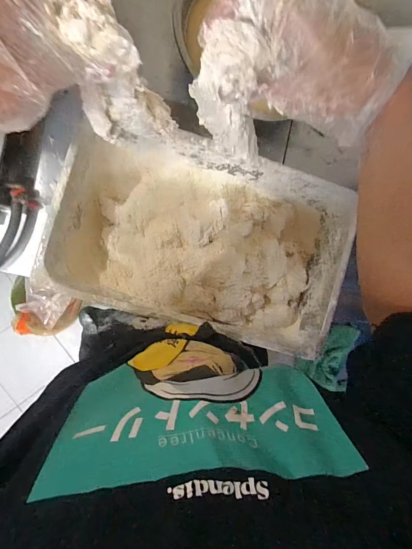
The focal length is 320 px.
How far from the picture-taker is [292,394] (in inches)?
11.61

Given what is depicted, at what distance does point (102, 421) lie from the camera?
0.820 feet

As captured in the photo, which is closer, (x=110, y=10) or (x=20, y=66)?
(x=20, y=66)

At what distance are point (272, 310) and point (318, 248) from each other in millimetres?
164

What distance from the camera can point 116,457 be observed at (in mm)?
218

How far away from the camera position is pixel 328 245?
637mm

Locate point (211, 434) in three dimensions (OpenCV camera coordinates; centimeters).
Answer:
(0.4, 11.5, 22.9)

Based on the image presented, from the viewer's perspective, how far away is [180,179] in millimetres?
655

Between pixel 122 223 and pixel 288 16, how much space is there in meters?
0.459

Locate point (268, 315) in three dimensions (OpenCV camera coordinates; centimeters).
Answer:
(12.7, 8.4, 65.2)

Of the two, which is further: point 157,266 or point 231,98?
point 157,266

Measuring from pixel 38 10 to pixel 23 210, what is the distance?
53.1 centimetres

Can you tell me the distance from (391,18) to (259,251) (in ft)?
1.818

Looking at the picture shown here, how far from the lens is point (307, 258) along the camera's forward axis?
0.692m

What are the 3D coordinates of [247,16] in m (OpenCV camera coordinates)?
(0.030, -0.187, 0.231)

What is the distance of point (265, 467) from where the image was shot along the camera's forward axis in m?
0.216

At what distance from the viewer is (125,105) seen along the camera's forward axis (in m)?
0.284

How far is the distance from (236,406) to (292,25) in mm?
285

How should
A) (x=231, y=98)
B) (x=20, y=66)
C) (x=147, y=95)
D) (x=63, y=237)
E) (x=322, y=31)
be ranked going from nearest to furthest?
(x=20, y=66) < (x=322, y=31) < (x=231, y=98) < (x=147, y=95) < (x=63, y=237)

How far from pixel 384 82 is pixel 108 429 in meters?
0.318

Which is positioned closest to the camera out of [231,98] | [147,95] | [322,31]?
[322,31]

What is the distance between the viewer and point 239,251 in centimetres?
60.9

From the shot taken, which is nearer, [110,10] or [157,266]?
[110,10]
